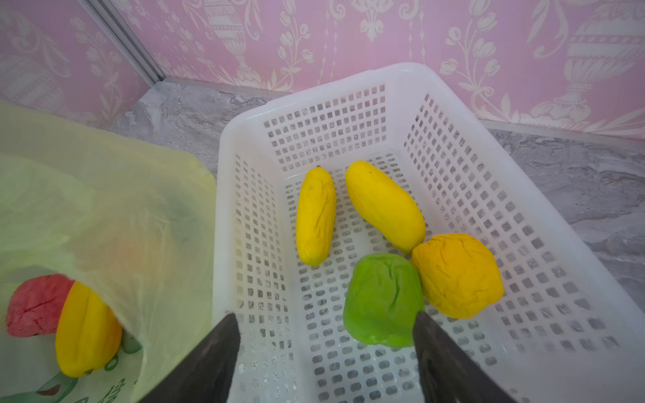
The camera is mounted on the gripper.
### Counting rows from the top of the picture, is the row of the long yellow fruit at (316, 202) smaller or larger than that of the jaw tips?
Smaller.

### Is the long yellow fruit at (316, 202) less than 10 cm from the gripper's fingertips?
No.

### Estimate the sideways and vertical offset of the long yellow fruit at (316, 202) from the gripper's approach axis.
Left 0.6 cm and down 3.9 cm.

